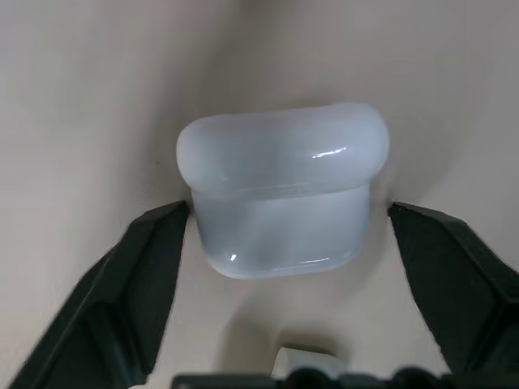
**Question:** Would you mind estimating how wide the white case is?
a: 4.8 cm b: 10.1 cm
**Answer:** a: 4.8 cm

